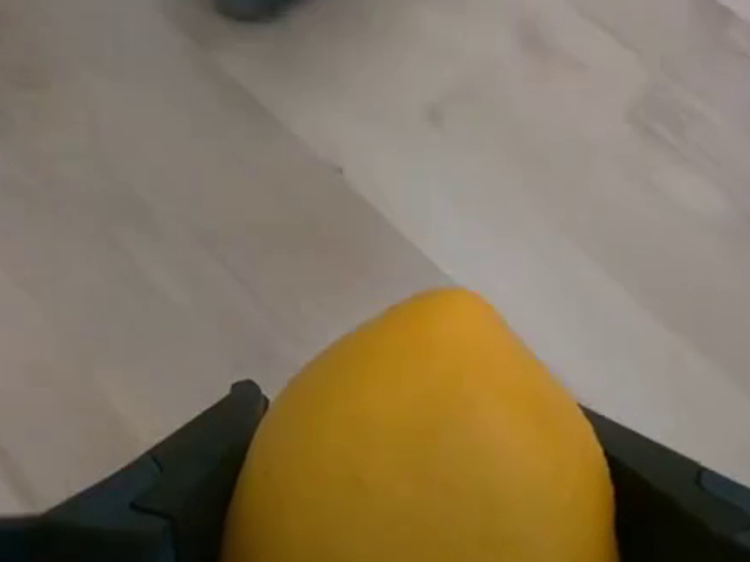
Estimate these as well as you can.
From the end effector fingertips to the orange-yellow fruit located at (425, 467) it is 1.8 inches.
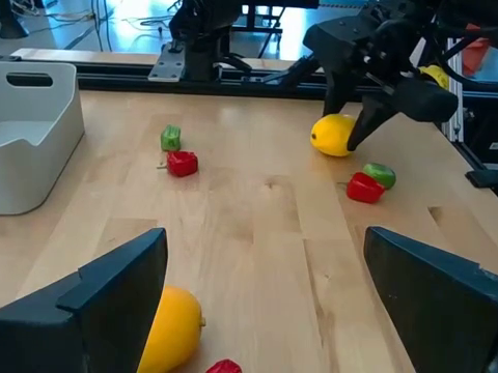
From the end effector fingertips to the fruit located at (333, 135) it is 12.7 inches.
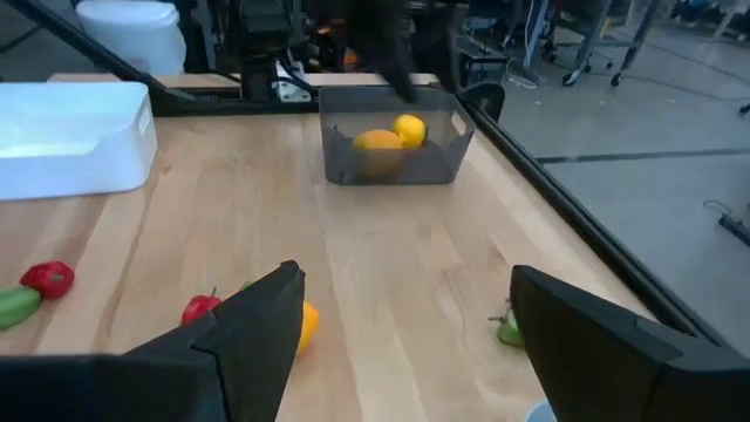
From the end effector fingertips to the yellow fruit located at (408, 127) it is 17.4 inches.
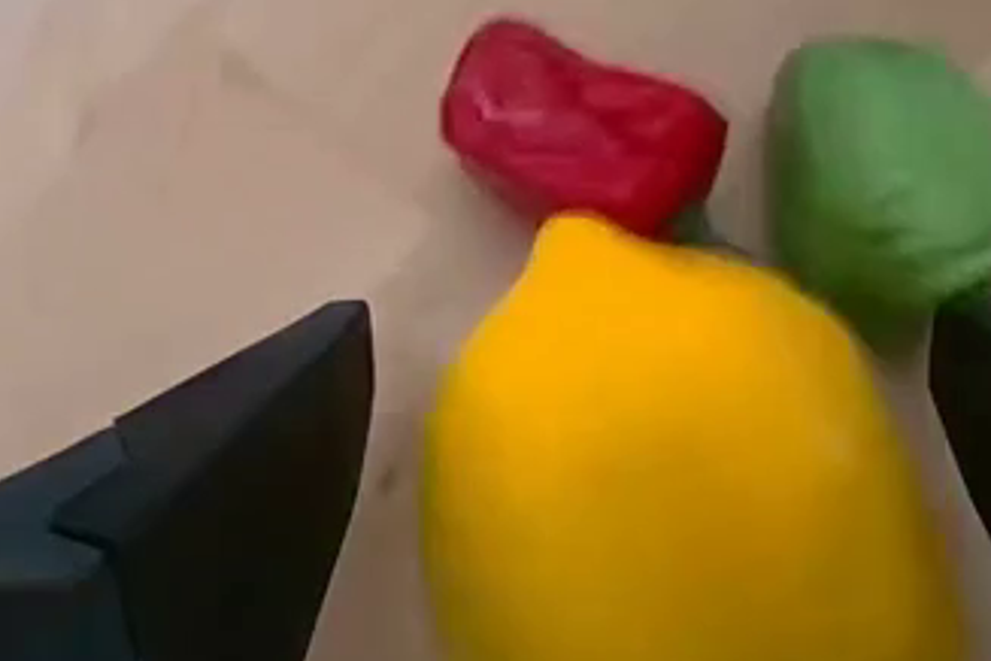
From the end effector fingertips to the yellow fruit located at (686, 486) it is 1.3 inches.
